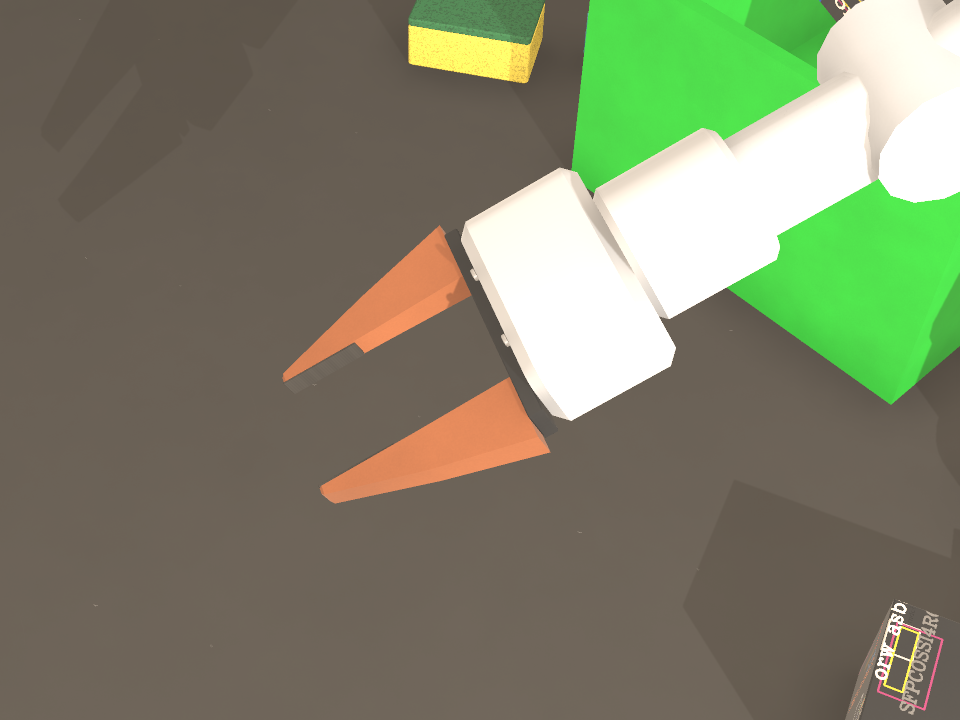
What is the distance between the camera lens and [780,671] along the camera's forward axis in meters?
0.694

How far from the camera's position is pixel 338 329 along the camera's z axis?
0.561m

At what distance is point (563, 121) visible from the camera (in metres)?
0.968

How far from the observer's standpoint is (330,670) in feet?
2.250

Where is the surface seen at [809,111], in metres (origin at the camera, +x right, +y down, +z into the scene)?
(0.119, -0.089, 0.506)

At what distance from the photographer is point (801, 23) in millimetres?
1011

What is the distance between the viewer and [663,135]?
2.755ft

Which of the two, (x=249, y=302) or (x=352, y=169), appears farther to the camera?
(x=352, y=169)

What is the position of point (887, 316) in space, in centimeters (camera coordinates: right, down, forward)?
(22.5, -2.4, 77.6)

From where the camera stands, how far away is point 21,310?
0.836 m

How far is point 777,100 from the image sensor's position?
0.755 meters

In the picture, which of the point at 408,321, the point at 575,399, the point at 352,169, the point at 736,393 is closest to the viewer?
the point at 575,399

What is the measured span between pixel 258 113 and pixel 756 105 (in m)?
0.361

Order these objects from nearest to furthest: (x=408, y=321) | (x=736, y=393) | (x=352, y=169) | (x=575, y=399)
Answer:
(x=575, y=399) → (x=408, y=321) → (x=736, y=393) → (x=352, y=169)

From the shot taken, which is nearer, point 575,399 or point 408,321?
point 575,399

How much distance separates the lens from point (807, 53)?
102.4 cm

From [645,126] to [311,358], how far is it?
1.186 ft

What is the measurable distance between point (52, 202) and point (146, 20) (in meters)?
0.200

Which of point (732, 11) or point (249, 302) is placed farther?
point (732, 11)

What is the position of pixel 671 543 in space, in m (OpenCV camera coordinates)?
(0.101, 0.097, 0.742)

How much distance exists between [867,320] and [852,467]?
0.083 m

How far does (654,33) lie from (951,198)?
7.84 inches

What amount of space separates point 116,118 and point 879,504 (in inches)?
21.94
